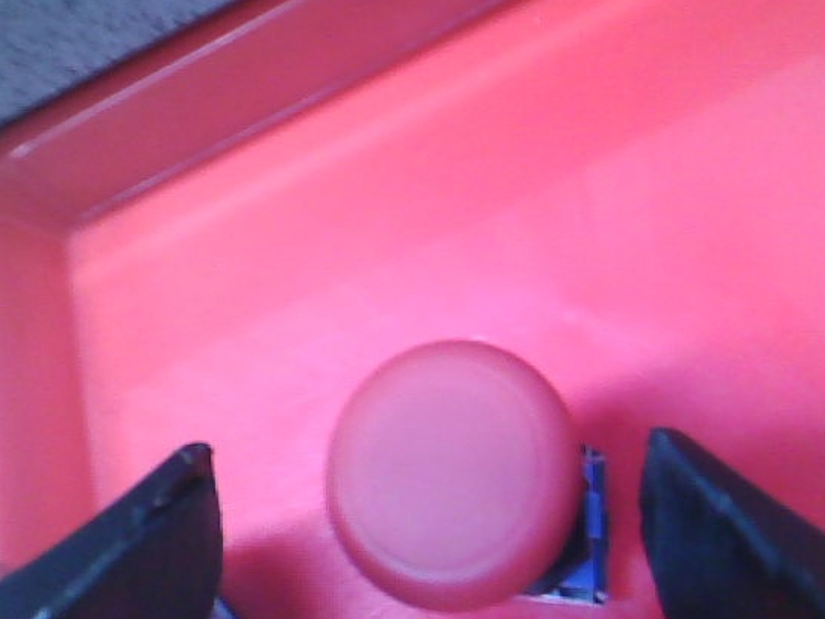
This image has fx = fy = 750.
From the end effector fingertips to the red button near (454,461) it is 0.011 meters.
